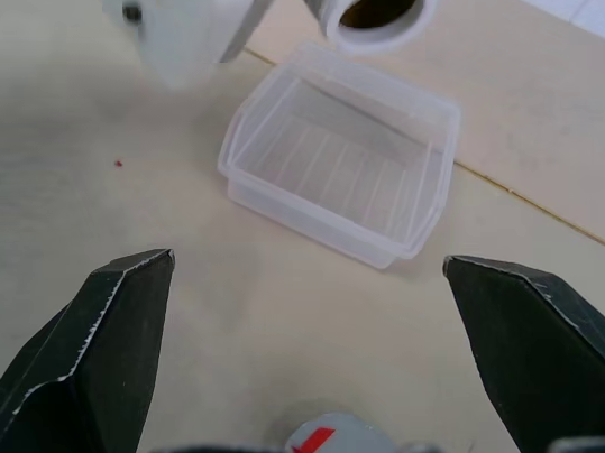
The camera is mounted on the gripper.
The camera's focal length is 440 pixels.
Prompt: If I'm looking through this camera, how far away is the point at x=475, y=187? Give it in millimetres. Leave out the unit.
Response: 280

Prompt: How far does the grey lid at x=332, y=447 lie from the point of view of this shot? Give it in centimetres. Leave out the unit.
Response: 14.8

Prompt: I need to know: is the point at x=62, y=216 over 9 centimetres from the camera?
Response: Yes

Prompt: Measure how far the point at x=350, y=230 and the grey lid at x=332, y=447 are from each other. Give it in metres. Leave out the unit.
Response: 0.089

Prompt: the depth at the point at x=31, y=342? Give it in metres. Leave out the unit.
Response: 0.060

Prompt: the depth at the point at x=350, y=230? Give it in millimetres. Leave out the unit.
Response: 198

